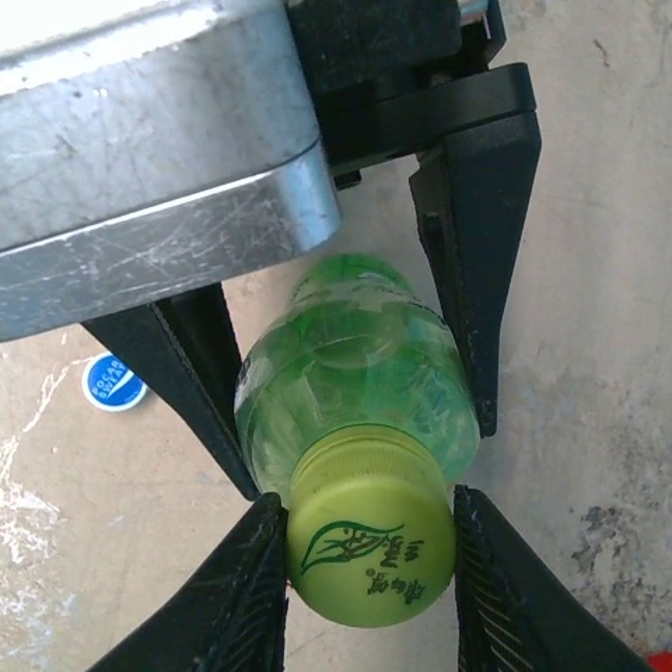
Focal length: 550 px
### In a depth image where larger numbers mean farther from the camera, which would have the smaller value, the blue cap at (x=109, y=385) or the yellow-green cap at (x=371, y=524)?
the yellow-green cap

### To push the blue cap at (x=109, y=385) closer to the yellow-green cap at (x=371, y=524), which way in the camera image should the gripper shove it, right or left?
right

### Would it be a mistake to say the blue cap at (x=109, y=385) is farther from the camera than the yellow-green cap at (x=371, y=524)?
no

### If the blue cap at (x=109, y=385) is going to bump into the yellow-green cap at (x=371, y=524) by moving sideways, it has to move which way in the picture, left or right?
right

